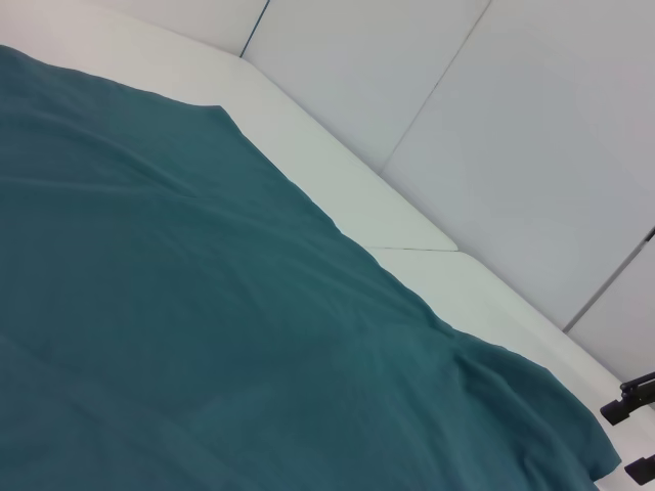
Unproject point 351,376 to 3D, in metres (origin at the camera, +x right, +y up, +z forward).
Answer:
(0.022, -0.093, 0.453)

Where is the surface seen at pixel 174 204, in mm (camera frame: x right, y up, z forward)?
(-124, 38, 531)

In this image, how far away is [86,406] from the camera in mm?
301

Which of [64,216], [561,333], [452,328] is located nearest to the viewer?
[64,216]

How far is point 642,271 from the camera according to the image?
77.8 cm

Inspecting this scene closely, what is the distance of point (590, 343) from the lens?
0.82m

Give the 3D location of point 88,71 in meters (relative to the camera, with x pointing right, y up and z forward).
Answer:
(-0.254, 0.196, 0.689)

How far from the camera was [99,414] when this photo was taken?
0.986ft

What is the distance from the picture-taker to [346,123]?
105.9cm

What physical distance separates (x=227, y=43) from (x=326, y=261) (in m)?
0.69

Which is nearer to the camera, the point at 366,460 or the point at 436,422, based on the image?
the point at 366,460

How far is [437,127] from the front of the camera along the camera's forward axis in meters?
0.95

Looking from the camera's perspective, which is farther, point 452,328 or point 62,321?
point 452,328

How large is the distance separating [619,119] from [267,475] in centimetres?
67.3

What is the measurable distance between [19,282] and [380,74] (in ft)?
2.54

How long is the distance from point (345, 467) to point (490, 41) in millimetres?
708

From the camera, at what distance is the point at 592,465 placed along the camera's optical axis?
19.46 inches

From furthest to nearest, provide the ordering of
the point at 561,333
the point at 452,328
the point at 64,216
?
1. the point at 561,333
2. the point at 452,328
3. the point at 64,216

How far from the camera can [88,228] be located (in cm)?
42.9

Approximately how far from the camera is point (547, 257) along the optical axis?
33.50 inches

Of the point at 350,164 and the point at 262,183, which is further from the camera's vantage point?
the point at 350,164

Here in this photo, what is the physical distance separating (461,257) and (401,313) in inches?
12.28

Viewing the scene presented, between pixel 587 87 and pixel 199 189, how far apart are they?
20.98 inches
